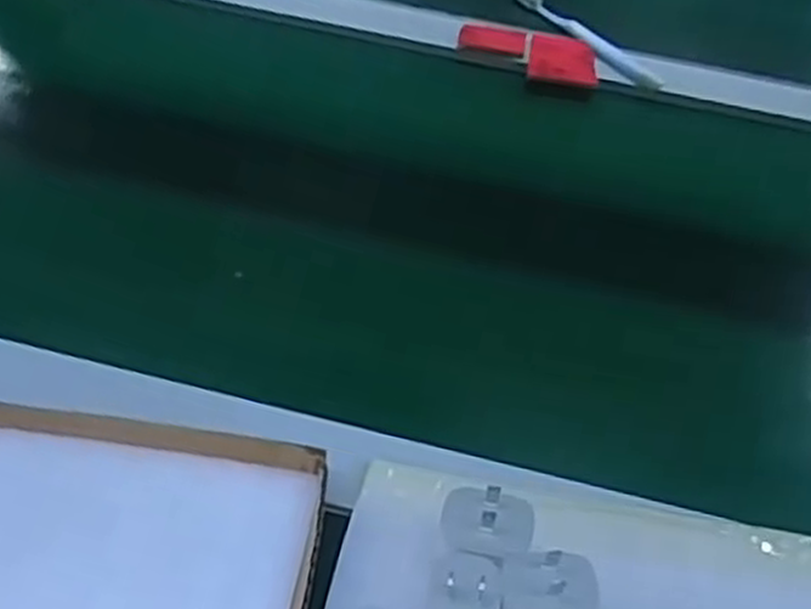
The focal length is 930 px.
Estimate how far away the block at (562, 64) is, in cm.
79.0
